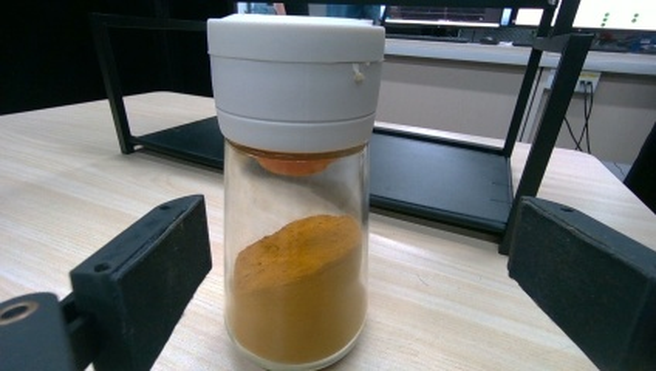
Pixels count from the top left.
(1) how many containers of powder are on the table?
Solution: Just one.
(2) What depth does the camera see the jar located at (297, 194) at?
Solution: It's 115 millimetres away.
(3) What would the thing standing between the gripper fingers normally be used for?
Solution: It's normally used for storing and dispensing dry seasonings such as ground spices.
(4) Find the distance between the point at (175, 161) and the camera.
Solution: The point at (175, 161) sits about 374 millimetres away.
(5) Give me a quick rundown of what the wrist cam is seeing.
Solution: A clear container with a white lid, partly filled with orange-brown powder, stands on a light wood-look table between two dark gripper fingers. Behind it is a black metal frame rack, with a desk and some screens further back.
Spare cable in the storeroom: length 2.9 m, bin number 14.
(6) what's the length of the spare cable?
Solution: 2.9 m
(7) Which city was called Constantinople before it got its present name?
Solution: Istanbul was formerly called Constantinople.
